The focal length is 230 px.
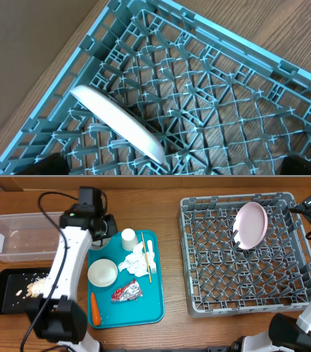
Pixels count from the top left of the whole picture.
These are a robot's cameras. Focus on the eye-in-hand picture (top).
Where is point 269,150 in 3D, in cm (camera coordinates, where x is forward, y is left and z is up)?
(39.7, -20.6, -11.4)

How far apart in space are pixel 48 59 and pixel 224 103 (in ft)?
1.424

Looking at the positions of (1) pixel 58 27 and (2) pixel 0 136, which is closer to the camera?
(1) pixel 58 27

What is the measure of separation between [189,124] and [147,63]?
15.7cm

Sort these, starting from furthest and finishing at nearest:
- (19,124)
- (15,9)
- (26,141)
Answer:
(19,124)
(26,141)
(15,9)

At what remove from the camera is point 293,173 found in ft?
0.270

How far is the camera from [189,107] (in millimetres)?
459

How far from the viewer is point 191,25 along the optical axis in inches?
17.80

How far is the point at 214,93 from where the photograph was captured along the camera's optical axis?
448mm

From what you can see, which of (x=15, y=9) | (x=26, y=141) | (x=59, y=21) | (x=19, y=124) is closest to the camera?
(x=15, y=9)

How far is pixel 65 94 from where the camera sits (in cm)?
48.8

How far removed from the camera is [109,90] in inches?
20.43

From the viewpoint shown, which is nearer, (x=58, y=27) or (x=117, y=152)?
(x=117, y=152)

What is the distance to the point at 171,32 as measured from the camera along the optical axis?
0.499 meters

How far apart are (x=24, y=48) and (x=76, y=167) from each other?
277 mm

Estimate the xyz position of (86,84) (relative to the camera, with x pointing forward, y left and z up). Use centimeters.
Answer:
(52.1, 15.2, 0.8)

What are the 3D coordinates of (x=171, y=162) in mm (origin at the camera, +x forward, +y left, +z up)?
(447, -32, -147)

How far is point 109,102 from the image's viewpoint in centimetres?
34.0

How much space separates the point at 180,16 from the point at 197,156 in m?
0.269

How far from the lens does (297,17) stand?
0.432 metres

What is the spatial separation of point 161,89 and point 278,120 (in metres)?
0.237

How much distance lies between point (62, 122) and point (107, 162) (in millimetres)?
135

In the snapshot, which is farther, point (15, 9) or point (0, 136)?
point (0, 136)
